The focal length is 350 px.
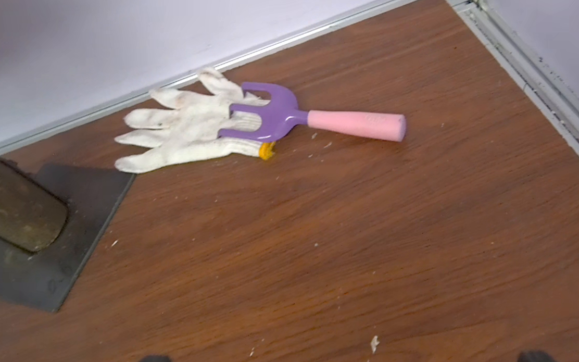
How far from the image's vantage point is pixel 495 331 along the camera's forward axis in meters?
0.249

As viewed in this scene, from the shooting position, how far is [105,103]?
1.765ft

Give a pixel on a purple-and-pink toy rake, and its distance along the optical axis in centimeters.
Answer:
[305, 119], 39.0 centimeters

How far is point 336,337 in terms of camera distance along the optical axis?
0.281 metres

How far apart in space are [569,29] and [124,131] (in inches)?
22.09

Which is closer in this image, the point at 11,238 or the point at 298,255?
the point at 298,255

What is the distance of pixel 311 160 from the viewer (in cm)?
37.9

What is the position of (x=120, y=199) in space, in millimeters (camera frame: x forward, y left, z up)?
(423, 189, -18)

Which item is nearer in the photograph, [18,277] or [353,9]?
[18,277]

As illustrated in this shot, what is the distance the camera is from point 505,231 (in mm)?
283

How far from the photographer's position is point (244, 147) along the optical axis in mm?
401

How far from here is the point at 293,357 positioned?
0.283m

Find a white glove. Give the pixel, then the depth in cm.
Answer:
[180,128], 45.1 cm

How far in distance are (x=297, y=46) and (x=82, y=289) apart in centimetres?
37.3

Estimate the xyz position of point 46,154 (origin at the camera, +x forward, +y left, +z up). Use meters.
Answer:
(0.510, 0.324, 0.035)

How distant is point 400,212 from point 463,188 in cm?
6.3

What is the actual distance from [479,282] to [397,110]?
19.1 centimetres

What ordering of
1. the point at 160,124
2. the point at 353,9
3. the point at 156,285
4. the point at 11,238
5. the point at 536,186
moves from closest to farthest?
the point at 536,186
the point at 156,285
the point at 11,238
the point at 160,124
the point at 353,9

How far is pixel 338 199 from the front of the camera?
345 millimetres
